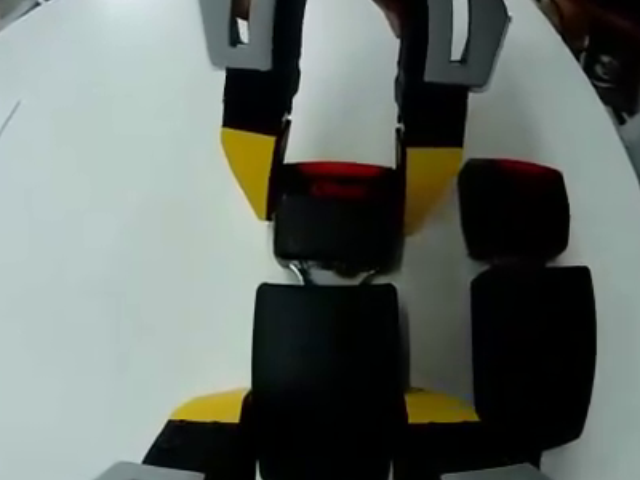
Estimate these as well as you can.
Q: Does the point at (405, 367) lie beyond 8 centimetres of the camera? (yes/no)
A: Yes.
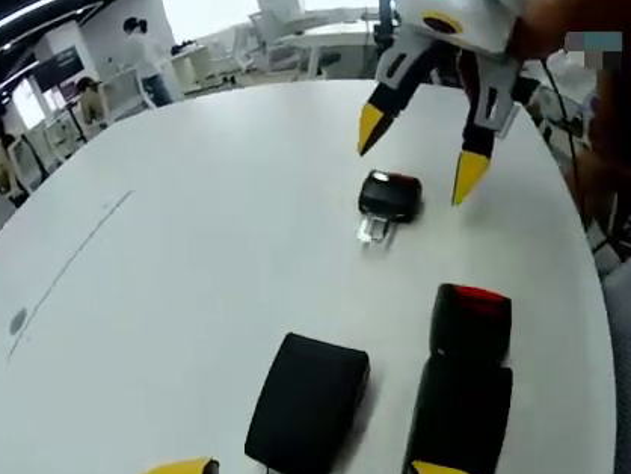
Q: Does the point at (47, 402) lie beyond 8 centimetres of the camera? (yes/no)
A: Yes.
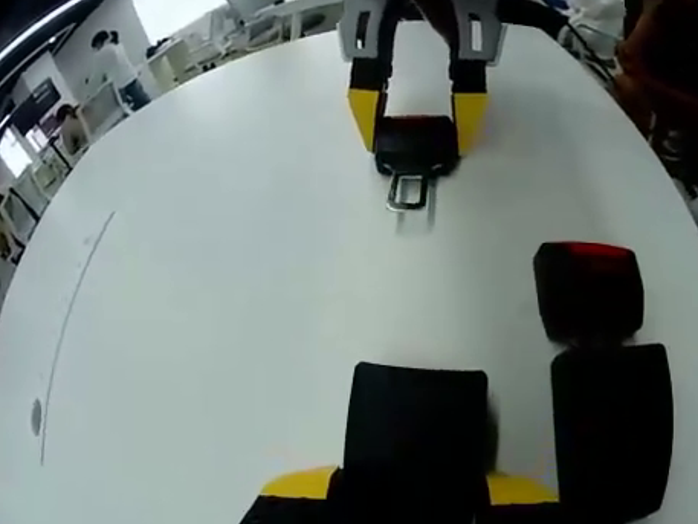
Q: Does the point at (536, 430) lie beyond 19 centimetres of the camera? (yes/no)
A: No.
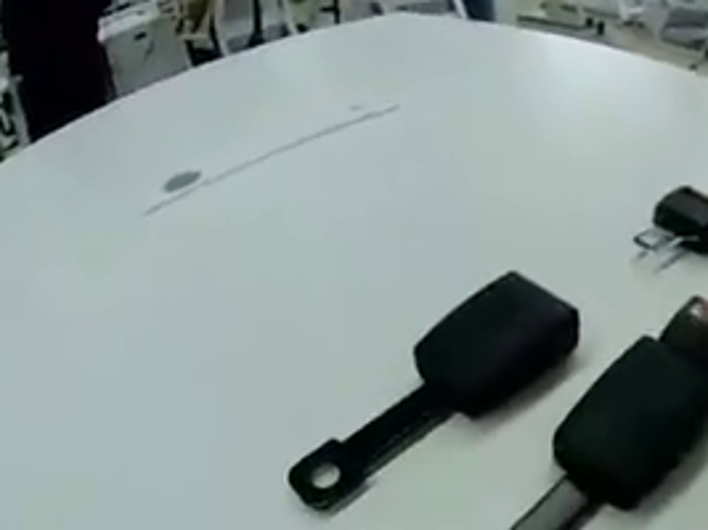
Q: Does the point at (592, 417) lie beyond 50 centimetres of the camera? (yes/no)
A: No.
